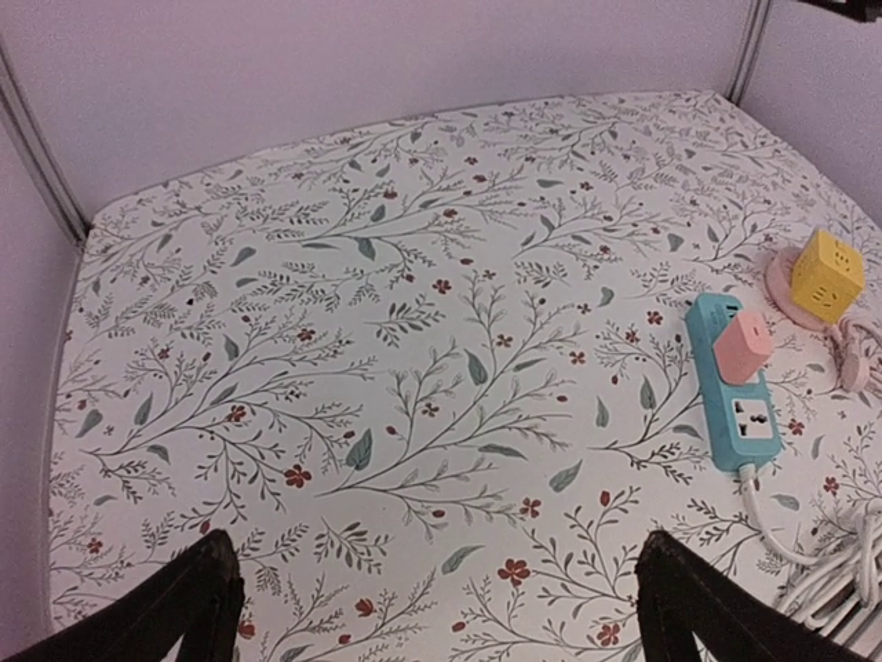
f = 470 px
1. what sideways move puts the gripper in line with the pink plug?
225 mm to the right, roughly.
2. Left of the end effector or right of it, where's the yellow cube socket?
Pretty sure it's right.
